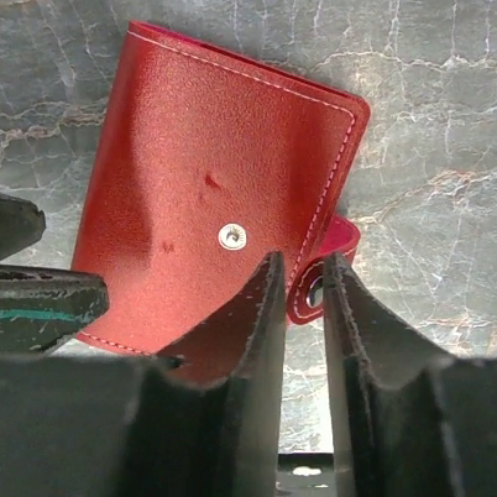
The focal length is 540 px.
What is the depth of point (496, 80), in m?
0.177
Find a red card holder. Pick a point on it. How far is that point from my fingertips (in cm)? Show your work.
Where the fingertips would meet: pixel (304, 262), depth ≈ 15.0 cm
Red card holder: pixel (230, 137), depth ≈ 16.0 cm
Forward = object depth − fingertip depth = 16.0 − 15.0 = 1.0 cm
Right of the fingertips ≈ -2.2 cm
Down from the fingertips ≈ -3.6 cm
Straight-line distance = √(forward² + right² + down²) = √(1.0² + (-2.2)² + (-3.6)²) = 4.3 cm
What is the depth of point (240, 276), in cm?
17.2
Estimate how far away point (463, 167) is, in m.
0.186
